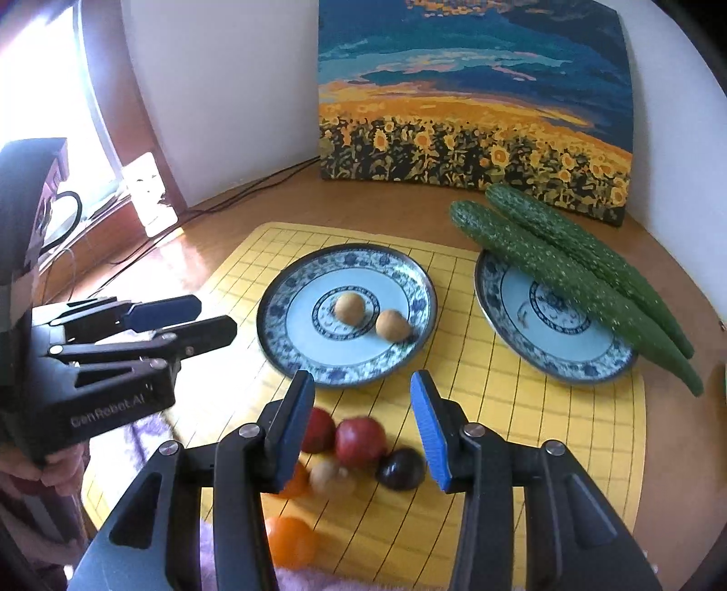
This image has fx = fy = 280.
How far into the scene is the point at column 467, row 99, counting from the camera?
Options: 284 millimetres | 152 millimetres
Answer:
284 millimetres
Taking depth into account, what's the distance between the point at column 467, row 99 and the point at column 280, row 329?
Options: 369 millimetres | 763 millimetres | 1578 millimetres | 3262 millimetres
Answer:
369 millimetres
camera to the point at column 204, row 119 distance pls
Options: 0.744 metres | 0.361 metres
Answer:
0.361 metres
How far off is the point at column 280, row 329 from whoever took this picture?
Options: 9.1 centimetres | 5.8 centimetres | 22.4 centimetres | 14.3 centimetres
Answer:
22.4 centimetres
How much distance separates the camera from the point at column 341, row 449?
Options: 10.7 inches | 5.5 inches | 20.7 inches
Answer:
5.5 inches
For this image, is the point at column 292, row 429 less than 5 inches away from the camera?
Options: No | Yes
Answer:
Yes
